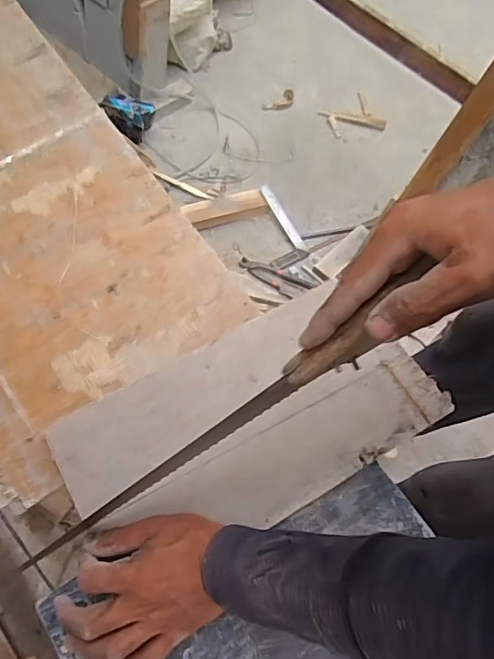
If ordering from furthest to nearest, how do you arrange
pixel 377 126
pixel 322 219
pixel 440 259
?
pixel 377 126 → pixel 322 219 → pixel 440 259

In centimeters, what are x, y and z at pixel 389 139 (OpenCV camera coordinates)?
(40.3, -54.6, 163.7)

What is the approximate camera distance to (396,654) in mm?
294

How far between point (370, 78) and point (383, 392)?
1.481m

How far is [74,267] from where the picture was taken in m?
0.551

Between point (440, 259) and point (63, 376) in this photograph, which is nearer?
point (440, 259)

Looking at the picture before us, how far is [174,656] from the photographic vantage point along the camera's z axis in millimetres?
416

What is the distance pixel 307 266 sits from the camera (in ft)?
4.511

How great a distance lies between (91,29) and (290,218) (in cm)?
76.0

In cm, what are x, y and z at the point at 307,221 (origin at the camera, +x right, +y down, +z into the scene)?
(15.0, -28.2, 145.5)

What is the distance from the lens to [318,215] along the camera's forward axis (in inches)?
57.91

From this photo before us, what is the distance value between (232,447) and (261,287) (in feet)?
2.794

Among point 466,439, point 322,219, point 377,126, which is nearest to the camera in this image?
point 466,439

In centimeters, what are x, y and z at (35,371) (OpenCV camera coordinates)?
(-22.1, 4.5, 50.8)

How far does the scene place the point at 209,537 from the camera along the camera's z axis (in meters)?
0.408

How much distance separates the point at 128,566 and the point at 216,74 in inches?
64.15

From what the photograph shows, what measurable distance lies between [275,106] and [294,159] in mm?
218

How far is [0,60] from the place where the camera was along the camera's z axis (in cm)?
67.3

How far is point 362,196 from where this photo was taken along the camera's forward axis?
1526 millimetres

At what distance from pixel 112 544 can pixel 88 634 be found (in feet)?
0.230

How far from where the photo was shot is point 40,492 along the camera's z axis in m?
0.464

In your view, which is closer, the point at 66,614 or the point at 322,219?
the point at 66,614
